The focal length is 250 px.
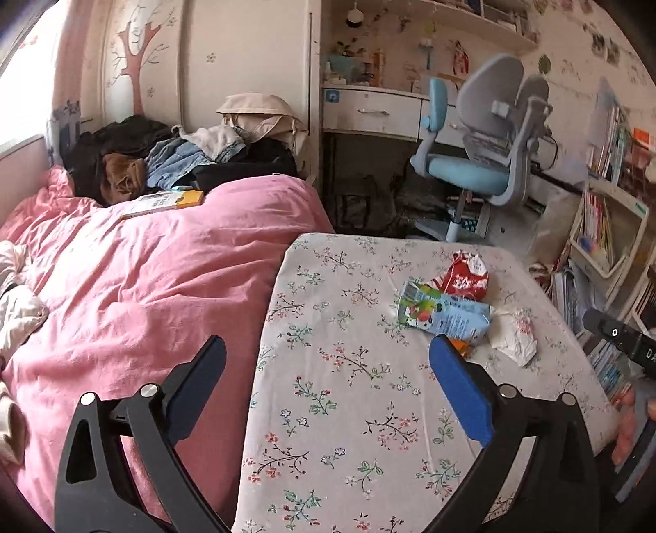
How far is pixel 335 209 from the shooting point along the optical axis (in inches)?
52.94

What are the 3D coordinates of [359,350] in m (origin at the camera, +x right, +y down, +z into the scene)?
(0.039, 0.097, 0.279)

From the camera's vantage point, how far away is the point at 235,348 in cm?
26.7

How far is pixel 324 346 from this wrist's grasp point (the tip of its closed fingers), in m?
0.162

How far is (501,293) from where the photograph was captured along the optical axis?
36.3cm

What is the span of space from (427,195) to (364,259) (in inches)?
45.33

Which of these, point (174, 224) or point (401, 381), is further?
point (174, 224)

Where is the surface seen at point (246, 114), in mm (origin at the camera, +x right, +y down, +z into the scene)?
(-303, -578, 796)

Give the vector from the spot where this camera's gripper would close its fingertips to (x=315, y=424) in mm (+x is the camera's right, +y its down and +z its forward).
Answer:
(-10, 112, 71)

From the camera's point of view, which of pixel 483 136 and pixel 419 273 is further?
pixel 483 136

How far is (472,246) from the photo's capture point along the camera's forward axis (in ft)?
1.580

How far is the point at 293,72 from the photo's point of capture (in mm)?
774

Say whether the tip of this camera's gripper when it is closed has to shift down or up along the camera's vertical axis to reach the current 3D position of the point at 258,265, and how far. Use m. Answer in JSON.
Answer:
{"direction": "up", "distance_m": 0.037}

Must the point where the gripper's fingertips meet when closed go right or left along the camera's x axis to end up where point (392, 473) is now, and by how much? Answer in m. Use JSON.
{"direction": "right", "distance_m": 0.058}

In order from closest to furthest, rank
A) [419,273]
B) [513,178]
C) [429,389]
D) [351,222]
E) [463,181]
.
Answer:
[429,389]
[419,273]
[513,178]
[463,181]
[351,222]

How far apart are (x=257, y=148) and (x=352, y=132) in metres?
0.408

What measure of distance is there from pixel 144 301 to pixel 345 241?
13.75 inches

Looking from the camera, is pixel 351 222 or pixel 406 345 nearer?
pixel 406 345

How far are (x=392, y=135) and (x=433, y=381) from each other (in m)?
0.982

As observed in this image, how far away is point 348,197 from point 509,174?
0.892 meters

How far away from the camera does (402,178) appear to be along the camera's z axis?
1.385m

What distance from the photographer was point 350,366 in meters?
0.260

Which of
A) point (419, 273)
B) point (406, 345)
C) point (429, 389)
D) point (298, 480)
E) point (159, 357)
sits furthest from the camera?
point (419, 273)

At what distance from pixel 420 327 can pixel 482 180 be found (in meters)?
0.599

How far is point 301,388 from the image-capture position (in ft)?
0.764

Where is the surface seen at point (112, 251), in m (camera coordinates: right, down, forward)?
(-0.399, -0.029, 0.347)

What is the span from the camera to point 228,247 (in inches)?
14.68
